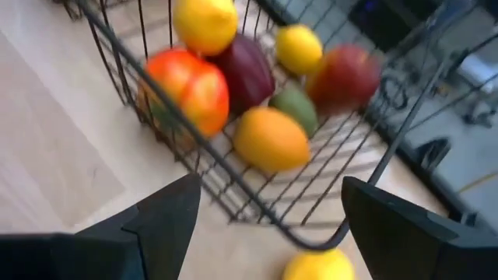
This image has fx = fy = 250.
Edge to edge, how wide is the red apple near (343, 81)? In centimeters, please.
About 7.1 centimeters.

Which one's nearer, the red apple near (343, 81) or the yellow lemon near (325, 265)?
Closer: the yellow lemon

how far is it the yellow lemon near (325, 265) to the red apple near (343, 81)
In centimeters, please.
It's about 18.5 centimeters.

